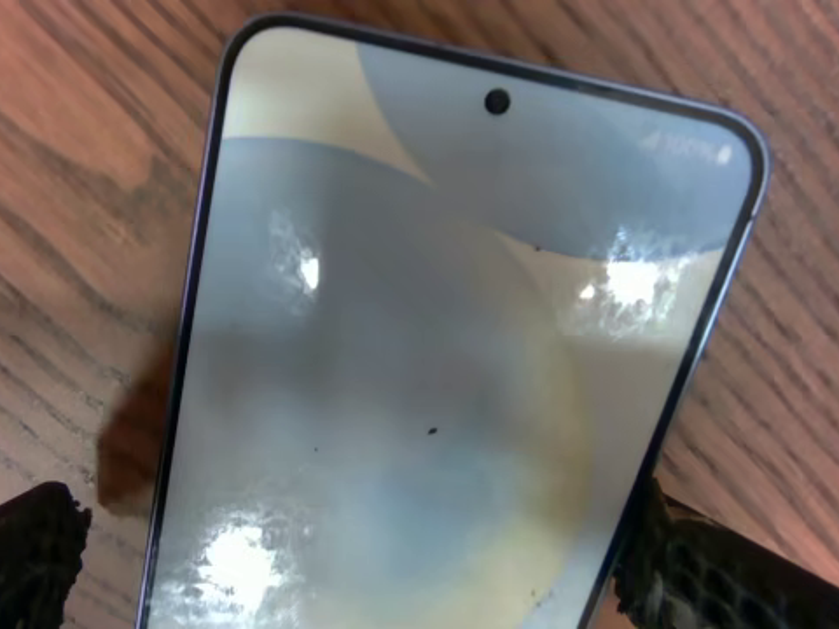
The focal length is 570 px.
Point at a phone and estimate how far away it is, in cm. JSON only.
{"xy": [478, 212], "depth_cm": 7.9}
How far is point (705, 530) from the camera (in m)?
0.076
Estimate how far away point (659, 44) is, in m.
0.084
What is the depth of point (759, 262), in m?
0.090
